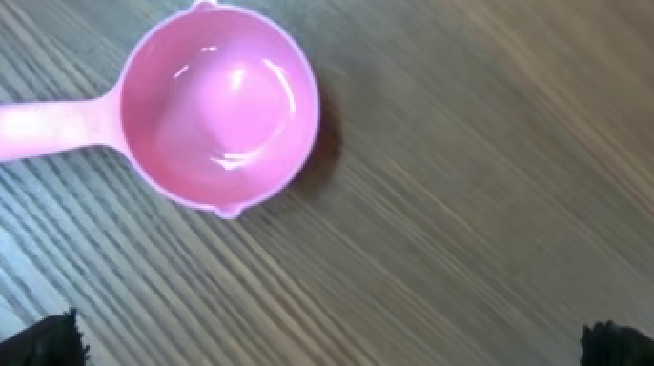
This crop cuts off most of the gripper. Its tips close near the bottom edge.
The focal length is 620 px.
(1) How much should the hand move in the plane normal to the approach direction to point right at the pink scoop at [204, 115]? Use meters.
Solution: 0.059 m to the left, 0.033 m down
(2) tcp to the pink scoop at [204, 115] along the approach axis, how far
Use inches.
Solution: 6.5 in
